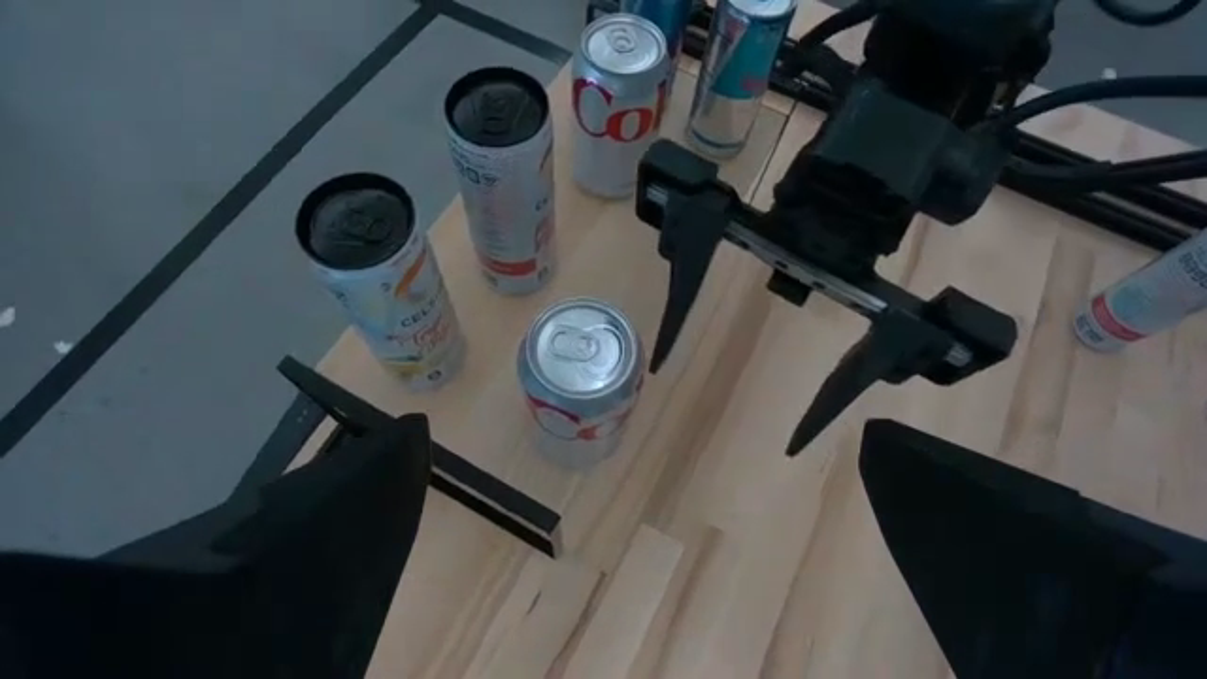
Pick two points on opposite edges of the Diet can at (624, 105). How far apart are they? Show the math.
True span ≈ 6.2 cm
Opposite edges: (573, 102), (665, 108)
Span in the image = √((665 - 573)² + (108 - 102)²) = 92 px
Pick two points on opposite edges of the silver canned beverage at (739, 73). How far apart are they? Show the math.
True span ≈ 5.0 cm
Opposite edges: (702, 61), (766, 82)
Span in the image = √((766 - 702)² + (82 - 61)²) = 67 px
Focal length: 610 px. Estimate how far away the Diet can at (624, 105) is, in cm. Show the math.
Depth = focal length × true span / span in the image = 610 × 6.2 / 92 = 41.1 cm
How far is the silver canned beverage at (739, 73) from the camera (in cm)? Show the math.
Depth = focal length × true span / span in the image = 610 × 5.0 / 67 = 45.5 cm
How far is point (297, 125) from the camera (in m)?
1.748
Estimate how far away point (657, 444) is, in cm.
55.7
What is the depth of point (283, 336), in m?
1.476
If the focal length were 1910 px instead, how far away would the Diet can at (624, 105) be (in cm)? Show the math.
Depth = focal length × true span / span in the image = 1910 × 6.2 / 92 = 128.7 cm
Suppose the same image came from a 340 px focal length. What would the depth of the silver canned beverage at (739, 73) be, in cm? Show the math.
Depth = focal length × true span / span in the image = 340 × 5.0 / 67 = 25.4 cm
